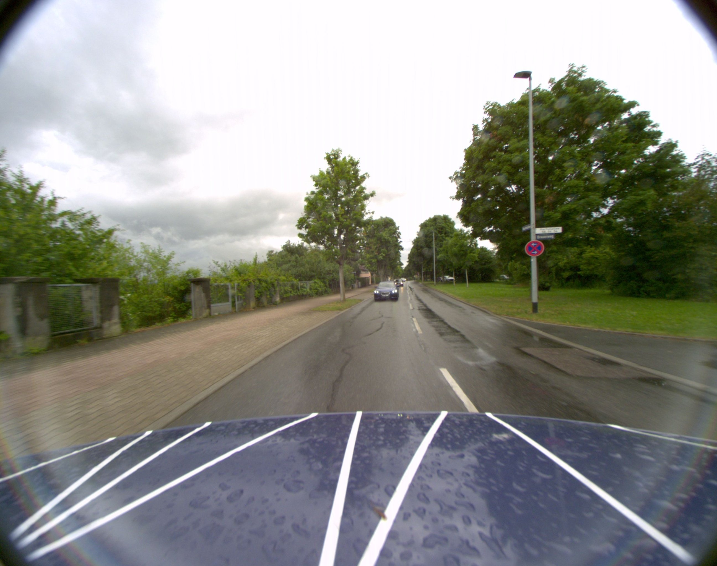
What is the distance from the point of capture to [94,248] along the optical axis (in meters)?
8.26

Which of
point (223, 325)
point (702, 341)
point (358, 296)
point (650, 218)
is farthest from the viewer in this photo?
point (358, 296)

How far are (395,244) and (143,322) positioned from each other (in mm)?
35549

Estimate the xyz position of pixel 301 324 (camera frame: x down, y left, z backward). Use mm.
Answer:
(1492, 2222, -9655)

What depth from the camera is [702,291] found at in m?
10.4

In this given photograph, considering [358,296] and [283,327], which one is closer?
[283,327]

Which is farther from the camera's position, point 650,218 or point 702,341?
point 650,218

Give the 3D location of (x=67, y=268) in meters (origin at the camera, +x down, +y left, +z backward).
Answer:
(-0.49, 8.46, -7.29)

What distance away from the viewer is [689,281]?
37.2ft

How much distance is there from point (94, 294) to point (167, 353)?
2.69 meters

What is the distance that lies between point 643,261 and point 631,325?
8.83 m

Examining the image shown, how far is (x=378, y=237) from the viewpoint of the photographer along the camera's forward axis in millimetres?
42553

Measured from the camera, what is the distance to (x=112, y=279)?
26.5 ft

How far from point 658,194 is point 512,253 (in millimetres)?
5428

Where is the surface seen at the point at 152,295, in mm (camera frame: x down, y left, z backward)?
(498, 10766, -13036)

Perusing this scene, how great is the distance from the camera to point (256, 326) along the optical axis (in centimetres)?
915

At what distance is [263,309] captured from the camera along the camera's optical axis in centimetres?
1426

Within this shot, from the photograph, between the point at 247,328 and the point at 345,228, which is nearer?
the point at 247,328

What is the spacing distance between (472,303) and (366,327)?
27.7ft

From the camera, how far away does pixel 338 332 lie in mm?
8184

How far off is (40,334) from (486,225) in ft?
49.0

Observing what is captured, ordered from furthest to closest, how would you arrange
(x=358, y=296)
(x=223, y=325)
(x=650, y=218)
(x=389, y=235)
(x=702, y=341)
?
1. (x=389, y=235)
2. (x=358, y=296)
3. (x=650, y=218)
4. (x=223, y=325)
5. (x=702, y=341)

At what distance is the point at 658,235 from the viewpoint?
1147cm
